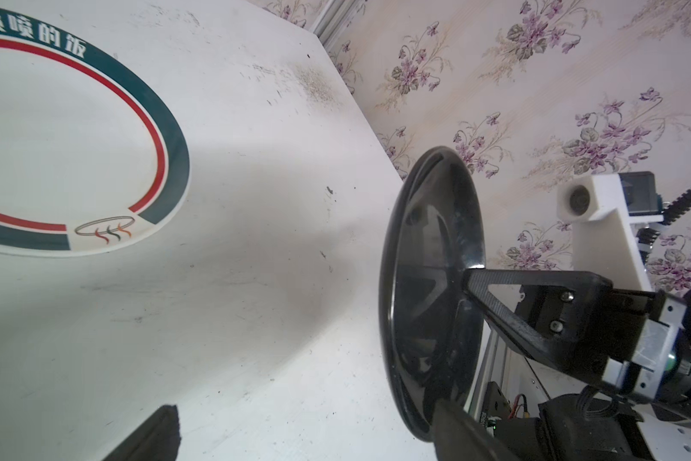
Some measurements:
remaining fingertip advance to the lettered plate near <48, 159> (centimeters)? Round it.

14 cm.

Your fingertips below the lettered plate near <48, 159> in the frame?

Yes.

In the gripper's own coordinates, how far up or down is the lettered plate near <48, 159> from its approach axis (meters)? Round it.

0.05 m up.

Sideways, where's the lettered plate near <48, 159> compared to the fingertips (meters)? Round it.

0.17 m left.

